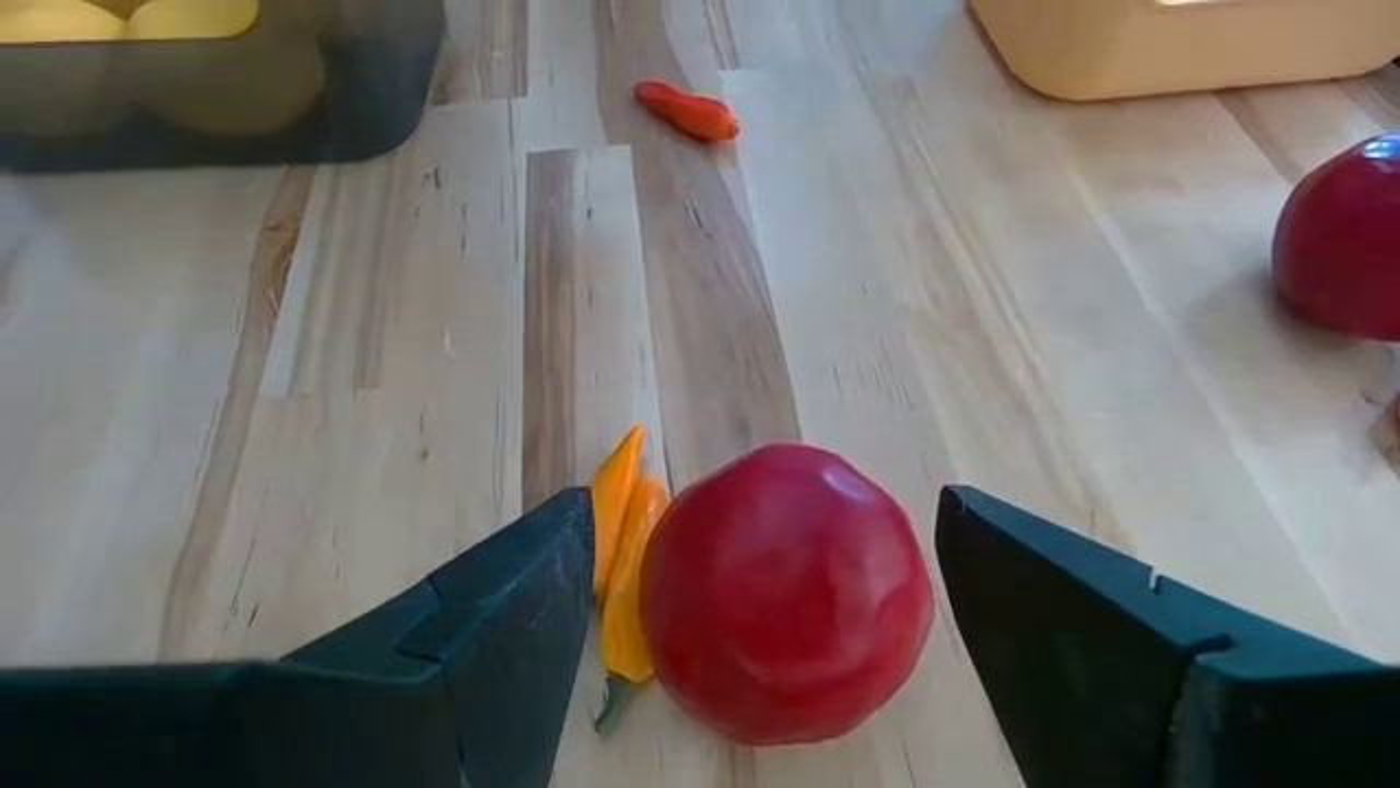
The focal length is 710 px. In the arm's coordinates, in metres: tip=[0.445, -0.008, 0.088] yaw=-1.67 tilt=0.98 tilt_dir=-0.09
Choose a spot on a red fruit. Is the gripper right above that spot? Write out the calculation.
Red fruit: pixel (782, 592)
Going straight down, the gripper lands at: (769, 601)
Error right in the picture: about 0.003 m
Error up in the picture: about 0.001 m
Picture right, in the arm's axes = (cos(yaw), sin(yaw)) = (cos(-1.67), sin(-1.67)) = (-0.099, -0.995)
Picture up, in the arm's axes = (-sin(yaw), cos(yaw)) = (0.995, -0.099)
Move = error right * picture right + error up * picture up = 0.003 * (-0.099, -0.995) + 0.001 * (0.995, -0.099) = (0.001, -0.003) m
Goal = tip + move = (0.445, -0.008) + (0.001, -0.003) = (0.446, -0.011) m
Distance to move = sqrt(0.001^2 + (-0.003)^2) = 0.003 m
Lined up (within 0.02 m)? 0.003 < 0.02, so yes
